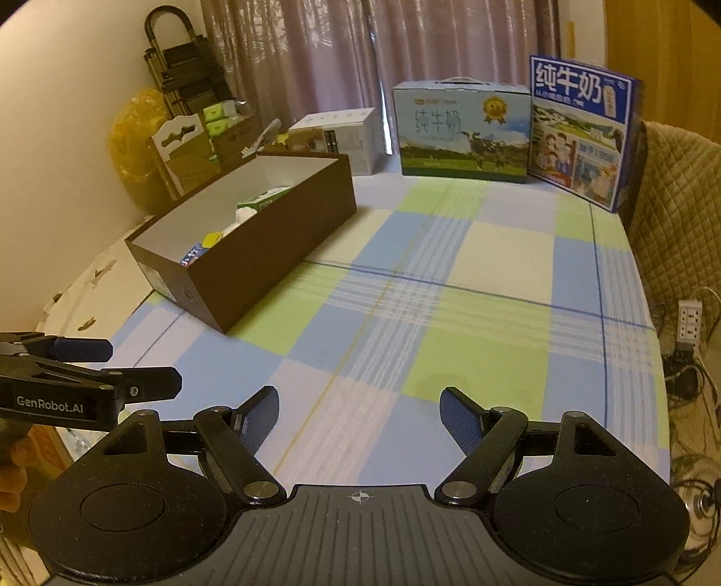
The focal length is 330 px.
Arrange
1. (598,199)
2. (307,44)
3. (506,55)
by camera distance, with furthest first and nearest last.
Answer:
1. (307,44)
2. (506,55)
3. (598,199)

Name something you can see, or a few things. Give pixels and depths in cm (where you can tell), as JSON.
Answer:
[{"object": "brown open box", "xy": [280, 252], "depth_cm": 46.7}, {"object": "power strip", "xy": [689, 320]}, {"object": "checked tablecloth", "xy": [451, 292], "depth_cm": 42.1}]

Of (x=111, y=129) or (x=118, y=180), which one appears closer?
(x=111, y=129)

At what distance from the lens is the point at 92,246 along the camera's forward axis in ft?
4.21

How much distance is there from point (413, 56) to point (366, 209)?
1.15 metres

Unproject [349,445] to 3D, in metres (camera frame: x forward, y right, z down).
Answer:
(0.297, -0.010, 0.124)

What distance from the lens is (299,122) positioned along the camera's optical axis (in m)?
0.69

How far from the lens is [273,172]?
64.0cm

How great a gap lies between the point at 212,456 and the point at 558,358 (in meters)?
0.36

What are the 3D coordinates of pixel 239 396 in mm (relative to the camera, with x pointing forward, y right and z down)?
(353, -134, 94)

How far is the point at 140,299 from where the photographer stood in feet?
3.28

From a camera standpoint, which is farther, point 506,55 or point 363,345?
point 506,55

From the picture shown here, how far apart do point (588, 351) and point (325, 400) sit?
0.30 metres

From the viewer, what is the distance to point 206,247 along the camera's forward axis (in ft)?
1.75

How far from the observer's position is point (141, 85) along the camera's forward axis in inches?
47.00

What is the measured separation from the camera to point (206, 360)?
39.8 centimetres

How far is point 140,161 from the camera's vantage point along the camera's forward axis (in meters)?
1.25

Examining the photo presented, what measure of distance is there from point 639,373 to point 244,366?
0.47 m
